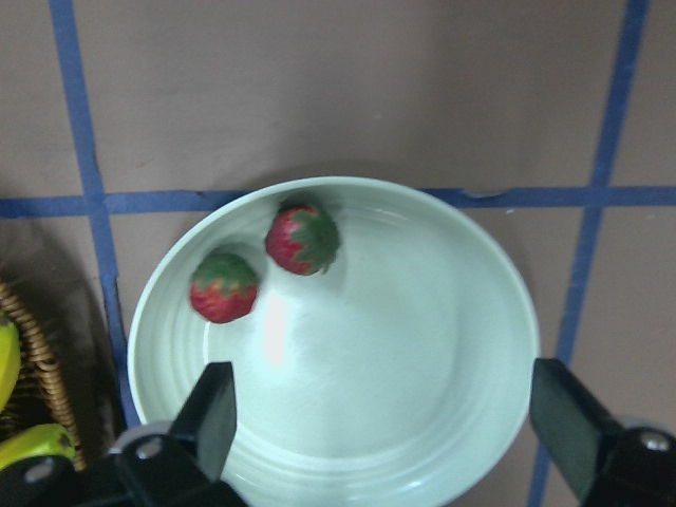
(1) For the point at x=491, y=15 and the point at x=107, y=340, whose distance to the camera is larger?
Solution: The point at x=107, y=340
(2) Depth check: is the point at x=559, y=451 in front of the point at x=300, y=96 from the camera's point of view? Return a boolean.
Solution: True
(3) What depth would a depth sensor at the camera report for the point at x=630, y=17? Give it in metres.
Solution: Around 0.205 m
(4) For this image, determine the depth of the point at x=625, y=363. Give it in metres.
Solution: Around 0.266 m
(5) what depth is the point at x=107, y=138 at
Give it in metres.
Solution: Around 0.222 m
